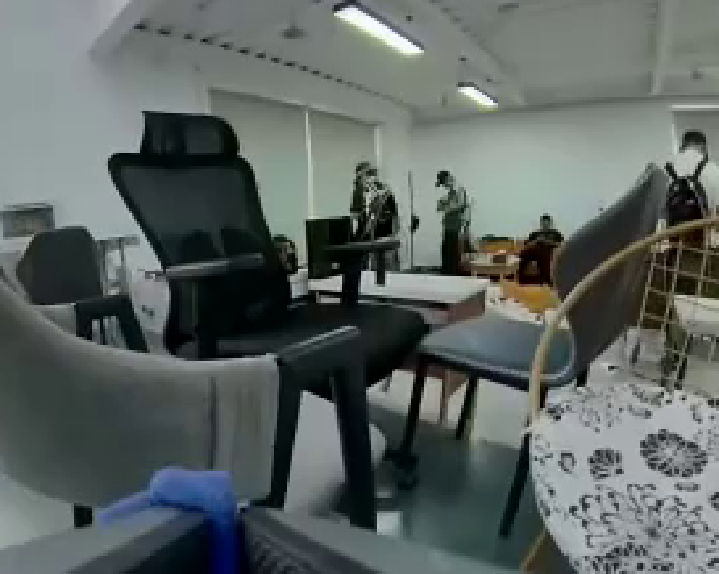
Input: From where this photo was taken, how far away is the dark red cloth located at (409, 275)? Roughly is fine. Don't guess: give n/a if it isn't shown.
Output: n/a
Input: Point to a chair. Don't guess: give n/a if it isn't shown.
Output: (80, 377)
